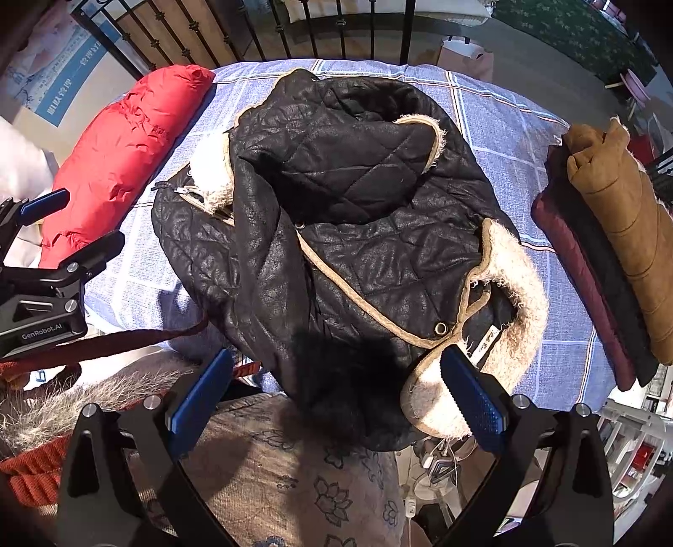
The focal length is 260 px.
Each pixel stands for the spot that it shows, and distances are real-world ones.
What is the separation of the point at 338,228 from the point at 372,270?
70 millimetres

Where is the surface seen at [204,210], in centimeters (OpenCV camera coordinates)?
(-20.8, -10.4, 36.4)

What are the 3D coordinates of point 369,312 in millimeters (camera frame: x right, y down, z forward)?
(40, 42, 297)

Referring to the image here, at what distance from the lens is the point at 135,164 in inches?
15.73

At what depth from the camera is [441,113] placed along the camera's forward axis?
1.149 ft

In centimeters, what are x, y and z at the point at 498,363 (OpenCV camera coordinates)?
(23.7, 12.7, 30.5)

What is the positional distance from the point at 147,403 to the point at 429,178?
0.403 m

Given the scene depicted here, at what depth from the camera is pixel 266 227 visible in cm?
20.9

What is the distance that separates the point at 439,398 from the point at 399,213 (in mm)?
231

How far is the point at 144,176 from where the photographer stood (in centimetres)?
44.4

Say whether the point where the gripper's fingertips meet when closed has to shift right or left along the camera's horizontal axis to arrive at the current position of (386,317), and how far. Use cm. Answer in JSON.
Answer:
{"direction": "right", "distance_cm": 5.8}

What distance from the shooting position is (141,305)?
16.33 inches

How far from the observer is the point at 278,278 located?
20.8cm

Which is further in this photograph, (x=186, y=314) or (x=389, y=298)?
(x=186, y=314)

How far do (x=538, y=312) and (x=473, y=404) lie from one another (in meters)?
0.280

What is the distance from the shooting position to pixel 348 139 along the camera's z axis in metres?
0.224

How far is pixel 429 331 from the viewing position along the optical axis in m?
0.274

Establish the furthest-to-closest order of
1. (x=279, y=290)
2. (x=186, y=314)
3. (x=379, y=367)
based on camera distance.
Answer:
(x=186, y=314) → (x=379, y=367) → (x=279, y=290)

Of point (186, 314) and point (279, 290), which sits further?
point (186, 314)

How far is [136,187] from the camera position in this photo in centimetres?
43.7

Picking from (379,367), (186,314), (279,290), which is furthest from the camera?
(186,314)

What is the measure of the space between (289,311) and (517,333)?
30.6 centimetres

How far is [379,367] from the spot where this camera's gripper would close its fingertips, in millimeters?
183

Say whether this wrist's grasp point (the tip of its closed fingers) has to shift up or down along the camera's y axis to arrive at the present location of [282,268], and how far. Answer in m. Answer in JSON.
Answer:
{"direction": "up", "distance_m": 0.043}

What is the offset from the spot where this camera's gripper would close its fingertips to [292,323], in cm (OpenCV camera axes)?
(-3.7, 0.3, 8.3)

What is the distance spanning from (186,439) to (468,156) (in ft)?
1.575

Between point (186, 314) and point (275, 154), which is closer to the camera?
point (275, 154)
